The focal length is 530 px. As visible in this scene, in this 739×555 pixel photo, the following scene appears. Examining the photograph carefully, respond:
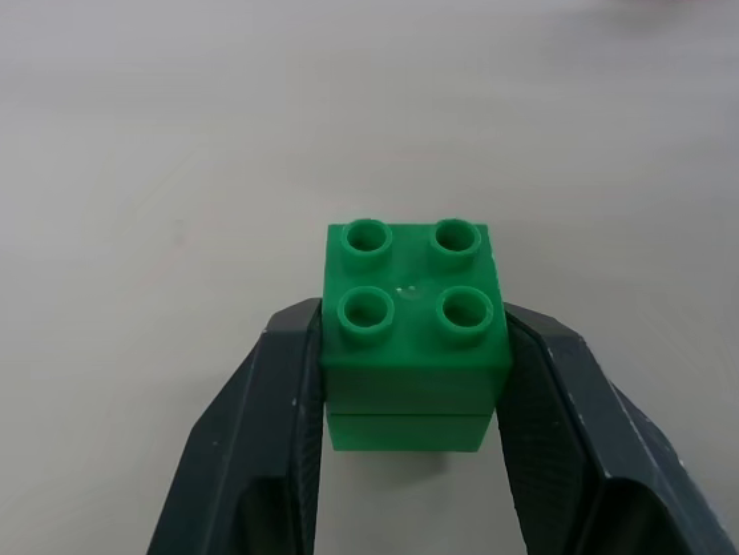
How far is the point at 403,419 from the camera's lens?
0.315ft

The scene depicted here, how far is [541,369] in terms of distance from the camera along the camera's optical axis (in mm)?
71

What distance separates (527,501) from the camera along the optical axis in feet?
0.244

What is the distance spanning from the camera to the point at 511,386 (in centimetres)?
8.3

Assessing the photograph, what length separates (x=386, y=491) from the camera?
9.5 cm

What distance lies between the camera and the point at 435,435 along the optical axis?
4.00 inches

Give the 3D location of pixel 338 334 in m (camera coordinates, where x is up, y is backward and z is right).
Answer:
(-0.009, -0.085, -0.005)

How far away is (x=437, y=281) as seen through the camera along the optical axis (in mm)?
91

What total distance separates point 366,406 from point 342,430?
1.3 cm

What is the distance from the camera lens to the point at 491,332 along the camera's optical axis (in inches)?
3.30

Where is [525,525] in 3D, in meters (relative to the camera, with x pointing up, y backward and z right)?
(-0.035, -0.074, 0.022)

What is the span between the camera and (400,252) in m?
0.095

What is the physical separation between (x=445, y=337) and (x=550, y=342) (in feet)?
0.052

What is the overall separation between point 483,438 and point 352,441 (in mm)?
26

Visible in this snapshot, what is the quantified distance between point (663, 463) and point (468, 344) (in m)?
0.031

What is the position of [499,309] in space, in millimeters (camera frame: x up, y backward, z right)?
(-5, -87, 22)
